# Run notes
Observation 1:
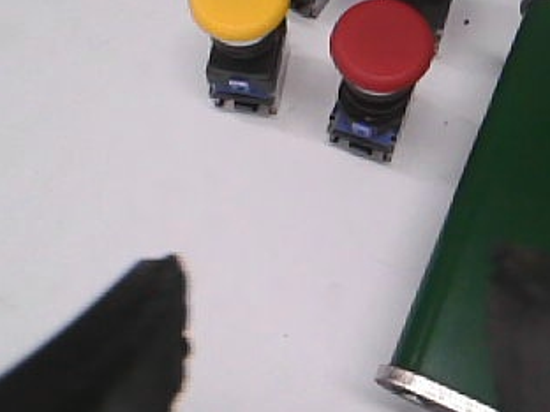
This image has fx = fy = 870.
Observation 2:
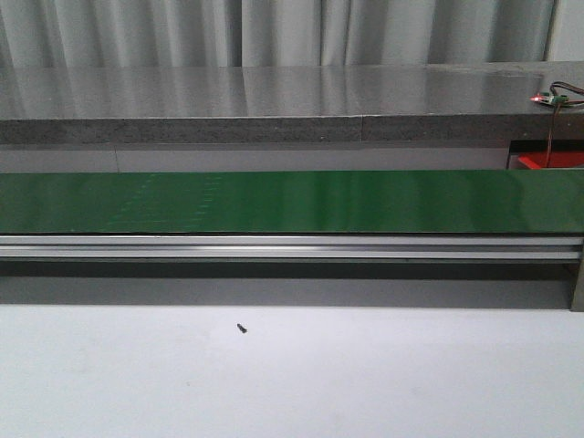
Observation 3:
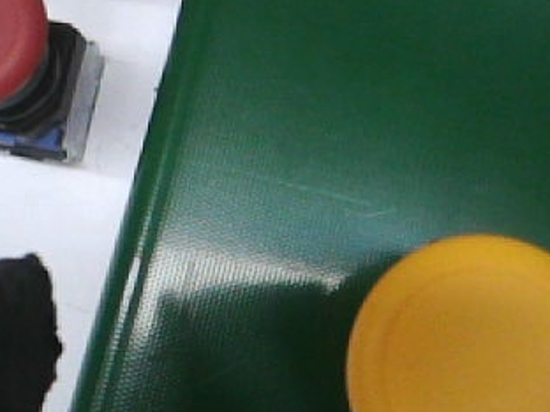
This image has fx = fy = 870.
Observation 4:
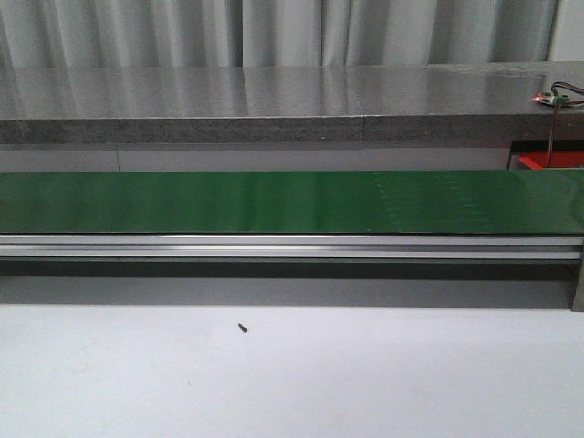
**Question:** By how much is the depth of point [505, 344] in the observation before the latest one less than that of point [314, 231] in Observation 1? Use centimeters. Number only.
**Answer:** 25.1

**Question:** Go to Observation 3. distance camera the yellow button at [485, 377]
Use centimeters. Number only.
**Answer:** 11.9

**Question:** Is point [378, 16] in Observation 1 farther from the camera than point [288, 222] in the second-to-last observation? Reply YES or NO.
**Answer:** YES

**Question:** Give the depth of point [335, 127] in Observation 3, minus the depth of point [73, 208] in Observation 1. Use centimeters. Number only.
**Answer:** -17.3

